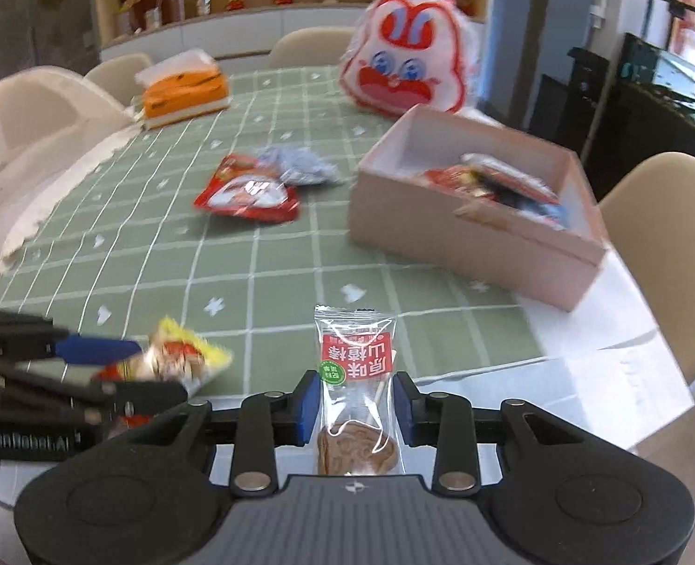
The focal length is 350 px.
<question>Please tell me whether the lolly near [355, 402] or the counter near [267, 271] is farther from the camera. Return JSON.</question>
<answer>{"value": "counter"}</answer>
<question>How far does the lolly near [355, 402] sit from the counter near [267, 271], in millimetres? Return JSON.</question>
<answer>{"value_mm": 153}</answer>
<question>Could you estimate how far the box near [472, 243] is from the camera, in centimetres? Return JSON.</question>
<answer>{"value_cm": 24.3}</answer>
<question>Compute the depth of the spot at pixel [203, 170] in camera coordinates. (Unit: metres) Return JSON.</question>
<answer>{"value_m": 0.378}</answer>
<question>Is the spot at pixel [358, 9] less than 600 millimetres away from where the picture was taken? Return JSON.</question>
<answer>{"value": false}</answer>
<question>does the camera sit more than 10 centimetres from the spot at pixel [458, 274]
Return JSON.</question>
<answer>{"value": true}</answer>
